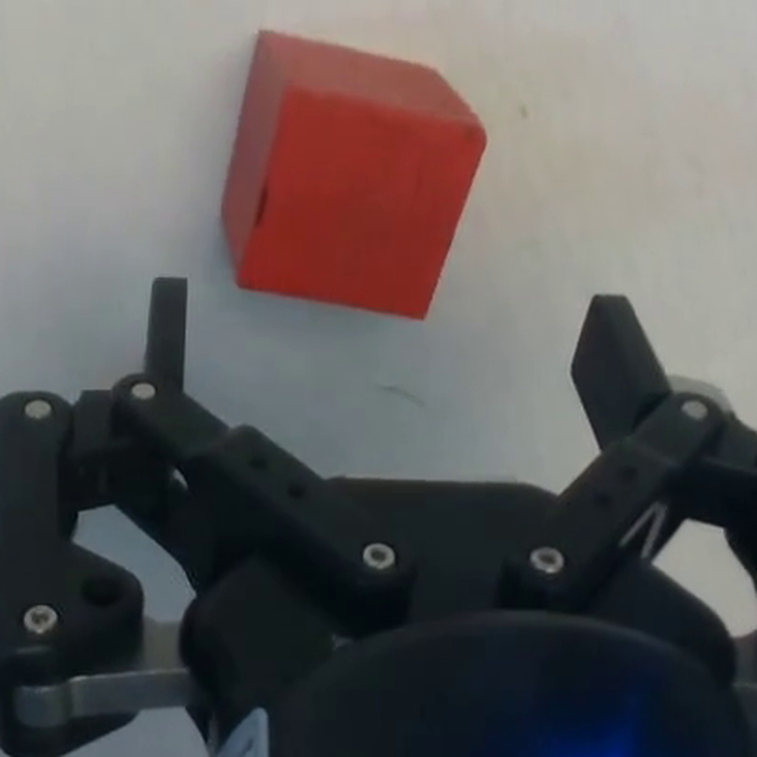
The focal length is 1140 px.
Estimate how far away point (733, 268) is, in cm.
34.4
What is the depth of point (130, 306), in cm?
32.9
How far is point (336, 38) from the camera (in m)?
0.29
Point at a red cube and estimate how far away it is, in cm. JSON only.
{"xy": [349, 173], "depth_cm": 26.2}
